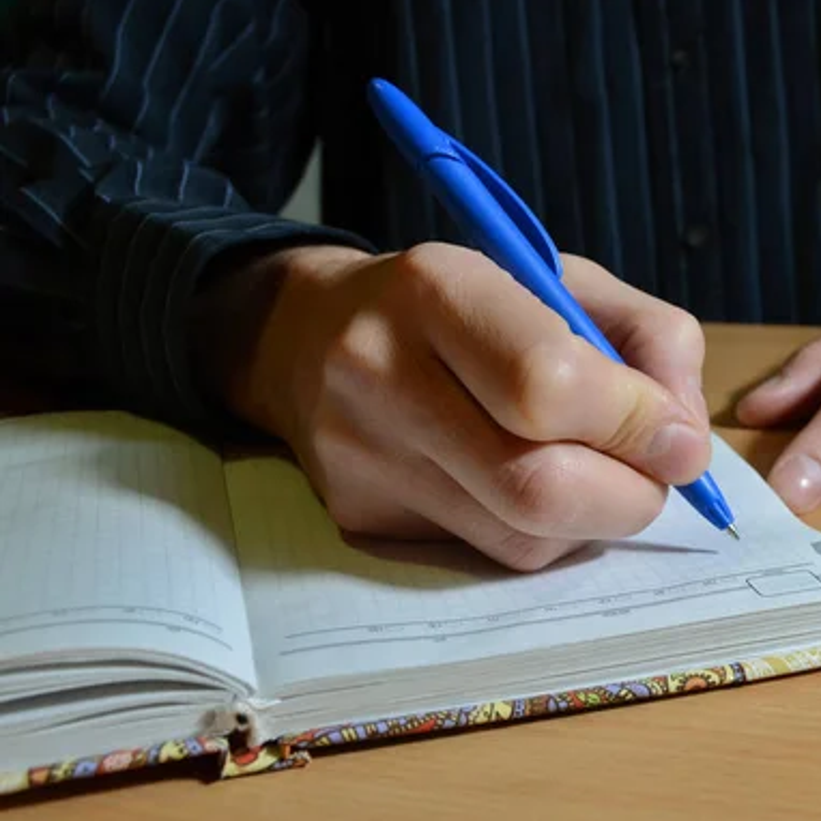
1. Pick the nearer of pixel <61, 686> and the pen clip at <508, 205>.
pixel <61, 686>
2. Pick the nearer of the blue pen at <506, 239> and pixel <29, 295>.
the blue pen at <506, 239>
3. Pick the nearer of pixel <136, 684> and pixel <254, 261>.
pixel <136, 684>
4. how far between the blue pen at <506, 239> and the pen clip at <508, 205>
~0.021 meters
